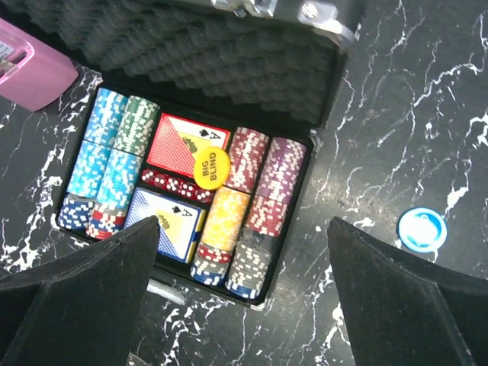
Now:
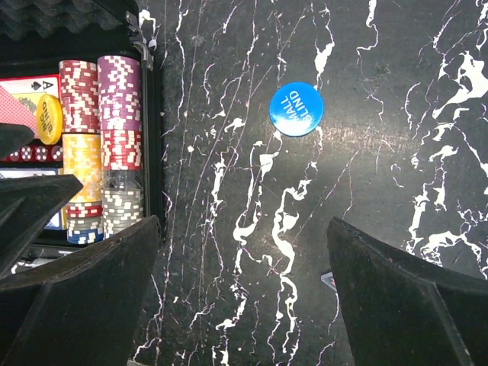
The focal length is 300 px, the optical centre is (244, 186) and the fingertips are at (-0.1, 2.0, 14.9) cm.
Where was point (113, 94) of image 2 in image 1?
[284, 172]
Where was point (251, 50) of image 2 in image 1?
[396, 169]
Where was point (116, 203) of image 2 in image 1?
[254, 261]
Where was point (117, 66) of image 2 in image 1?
[295, 151]
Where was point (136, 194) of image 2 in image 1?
[269, 257]
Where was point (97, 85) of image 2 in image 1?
[265, 155]
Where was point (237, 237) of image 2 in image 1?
[336, 316]
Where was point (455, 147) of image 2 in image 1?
out of view
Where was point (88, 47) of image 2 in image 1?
[269, 124]
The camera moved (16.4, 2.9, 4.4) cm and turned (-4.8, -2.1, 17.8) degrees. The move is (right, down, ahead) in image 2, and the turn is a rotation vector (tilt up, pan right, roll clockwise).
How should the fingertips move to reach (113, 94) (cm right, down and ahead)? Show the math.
In image 1: (284, 172)
Lens distortion: small
With the camera's turn undone = (284, 172) rotated by (4.8, 2.1, -17.8) degrees = (285, 133)
Shift in x = 285 - 113 = 172 px
Pixels from centre = 285 - 244 = 41 px
Depth = (focal length * move right - pixels from centre * move ahead) / shift = (300 * 16.4 - 41 * 4.4) / 172 = (4920 - 180.4) / 172 = 4739.6 / 172 = 27.6 cm
Right of the camera = (x - centre x) * depth / focal length = (113 - 244) * 27.6 / 300 = -12.1 cm
Down from the camera = (y - centre y) * depth / focal length = (94 - 186) * 27.6 / 300 = -8.5 cm
Offset = (right, down, depth) - fingertips = (-12.1, -8.5, 27.6) - (-0.1, 2.0, 14.9) = (-12.0, -10.5, 12.7) cm
Between the fingers? no
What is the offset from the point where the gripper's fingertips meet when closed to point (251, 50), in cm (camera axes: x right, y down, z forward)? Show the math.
In image 1: (396, 169)
Lens distortion: small
With the camera's turn undone = (396, 169) rotated by (4.8, 2.1, -17.8) degrees = (395, 94)
Shift in x = 395 - 251 = 144 px
Pixels from centre = 395 - 244 = 151 px
Depth = (focal length * move right - pixels from centre * move ahead) / shift = (300 * 16.4 - 151 * 4.4) / 144 = (4920 - 664.4) / 144 = 4255.6 / 144 = 29.6 cm
Right of the camera = (x - centre x) * depth / focal length = (251 - 244) * 29.6 / 300 = 0.7 cm
Down from the camera = (y - centre y) * depth / focal length = (50 - 186) * 29.6 / 300 = -13.4 cm
Offset = (right, down, depth) - fingertips = (0.7, -13.4, 29.6) - (-0.1, 2.0, 14.9) = (0.8, -15.4, 14.7) cm
Between the fingers? no
